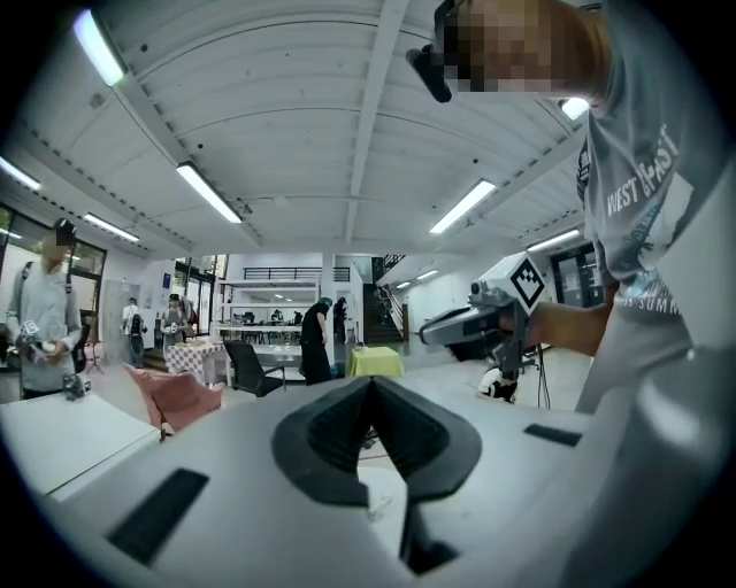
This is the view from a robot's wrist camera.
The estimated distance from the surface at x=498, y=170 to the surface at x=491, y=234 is 2.00 meters.
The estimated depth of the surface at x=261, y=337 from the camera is 4.44 meters.
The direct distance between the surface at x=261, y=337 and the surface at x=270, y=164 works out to 4.44 meters.
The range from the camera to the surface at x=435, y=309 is 5.55 meters.
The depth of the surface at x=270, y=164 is 1.51 meters.
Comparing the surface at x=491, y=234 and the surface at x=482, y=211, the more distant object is the surface at x=491, y=234.
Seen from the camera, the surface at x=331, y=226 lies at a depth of 3.03 meters.
